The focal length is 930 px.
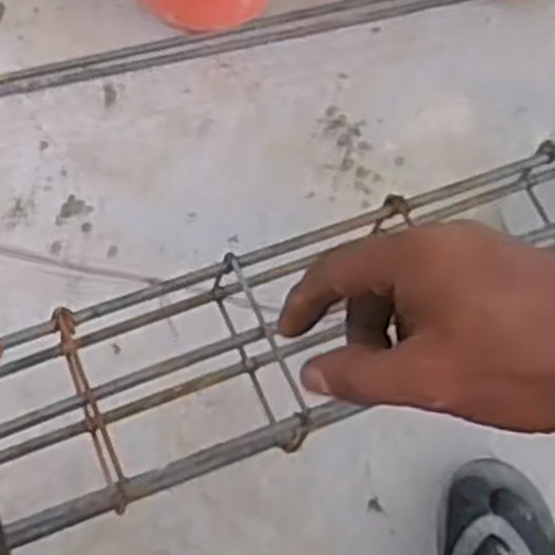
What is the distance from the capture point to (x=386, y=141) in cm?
109.4

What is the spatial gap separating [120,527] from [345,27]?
0.658 m

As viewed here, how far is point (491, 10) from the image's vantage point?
3.908ft

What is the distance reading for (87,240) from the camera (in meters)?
0.984

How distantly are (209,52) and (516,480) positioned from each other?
0.588 metres

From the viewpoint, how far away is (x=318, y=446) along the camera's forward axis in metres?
0.909

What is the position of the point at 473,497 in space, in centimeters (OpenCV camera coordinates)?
(17.7, 20.1, 87.6)

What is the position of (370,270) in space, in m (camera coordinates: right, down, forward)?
(0.035, -0.003, 0.364)

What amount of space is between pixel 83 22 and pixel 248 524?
628mm

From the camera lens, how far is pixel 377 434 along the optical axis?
0.918 metres

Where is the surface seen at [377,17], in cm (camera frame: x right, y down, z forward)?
(11.9, -31.9, 117.1)

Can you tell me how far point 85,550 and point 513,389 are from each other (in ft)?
2.056

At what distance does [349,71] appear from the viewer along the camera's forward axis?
1.135m

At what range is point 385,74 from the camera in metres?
1.134

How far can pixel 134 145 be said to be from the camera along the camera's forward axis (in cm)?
105.4

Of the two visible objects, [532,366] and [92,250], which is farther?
[92,250]

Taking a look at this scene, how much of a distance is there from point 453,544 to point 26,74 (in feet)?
2.273

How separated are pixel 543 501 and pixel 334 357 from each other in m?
0.606

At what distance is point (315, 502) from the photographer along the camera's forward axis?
2.930 ft
